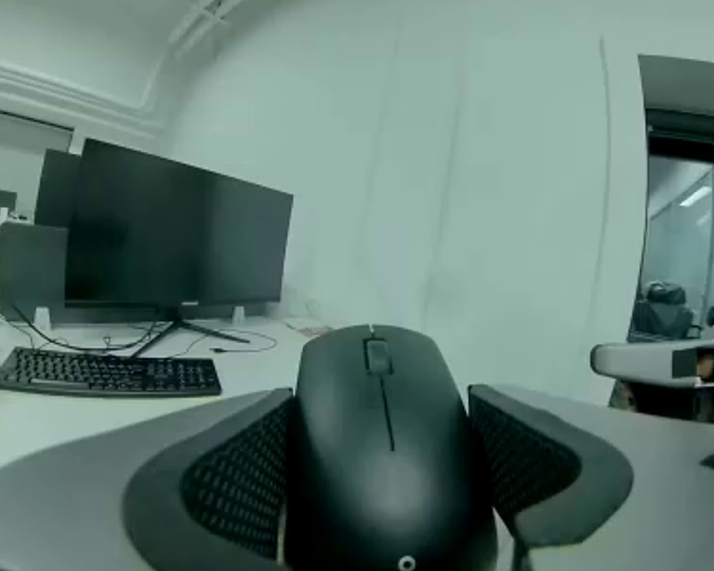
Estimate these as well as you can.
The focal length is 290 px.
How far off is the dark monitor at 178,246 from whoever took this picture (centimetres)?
Its depth is about 64.6 cm.
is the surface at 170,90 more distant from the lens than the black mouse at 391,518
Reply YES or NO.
YES
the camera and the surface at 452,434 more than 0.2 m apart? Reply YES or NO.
NO
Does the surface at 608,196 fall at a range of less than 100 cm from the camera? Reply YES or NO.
YES
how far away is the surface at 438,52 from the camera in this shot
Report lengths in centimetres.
Roughly 84.8 cm.
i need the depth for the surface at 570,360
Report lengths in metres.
Estimated at 0.629 m.
